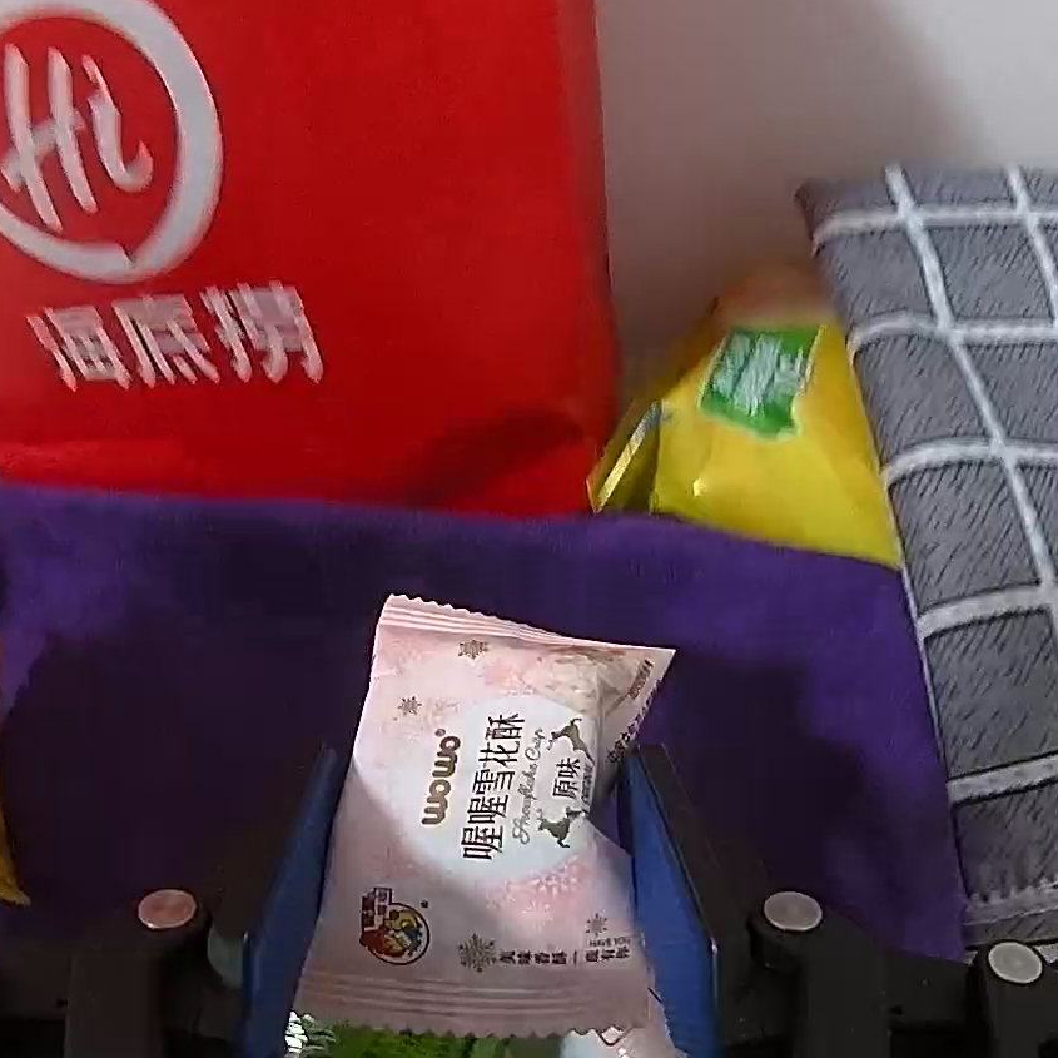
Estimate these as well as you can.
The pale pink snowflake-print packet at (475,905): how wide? 43 mm.
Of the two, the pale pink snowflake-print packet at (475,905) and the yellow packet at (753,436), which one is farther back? The yellow packet.
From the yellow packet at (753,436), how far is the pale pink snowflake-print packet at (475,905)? 147 mm.
